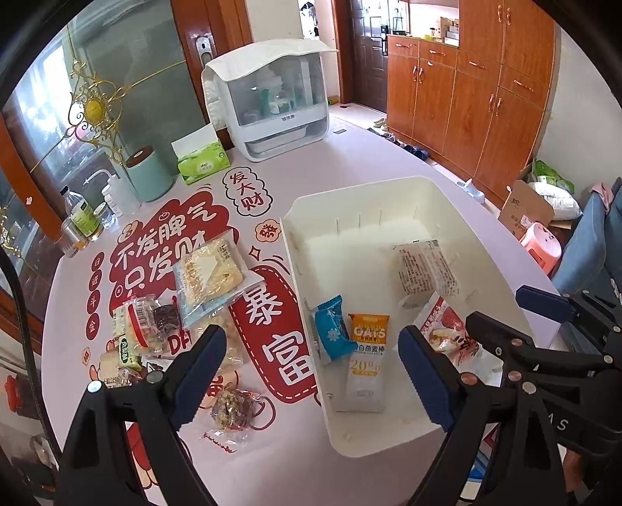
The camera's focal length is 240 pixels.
Q1. For the log: distance between the loose snacks at pixel (202, 288) and the counter at pixel (271, 459)? Round it.
A1. A straight line from the loose snacks at pixel (202, 288) to the counter at pixel (271, 459) would be 25 cm long.

Q2. Let me know how far beyond the counter at pixel (271, 459) the loose snacks at pixel (202, 288) sits along the viewing direction. Round it.
A2. Compared with the counter at pixel (271, 459), the loose snacks at pixel (202, 288) are farther from the lens by 11 cm.

Q3. Identify whichever of the spot at (500, 203) and the spot at (281, 338) lies farther from the camera.
A3. Out of the spot at (500, 203) and the spot at (281, 338), the one further from the camera is the spot at (500, 203).

Q4. How far back from the lens is the spot at (361, 397)? Round it.
A4. The spot at (361, 397) appears at a camera distance of 23 cm.

Q5. Depth to the spot at (264, 306), please. Round it.
A5. From where the picture was taken, the spot at (264, 306) is about 33 cm away.

Q6. Please estimate how far the spot at (202, 201) lies from the spot at (424, 106). Round it.
A6. As the crow flies, the spot at (202, 201) to the spot at (424, 106) is 188 cm.

Q7. From the camera, how far is the spot at (145, 136)? Round it.
A7. From the look of it, the spot at (145, 136) is 50 cm from the camera.

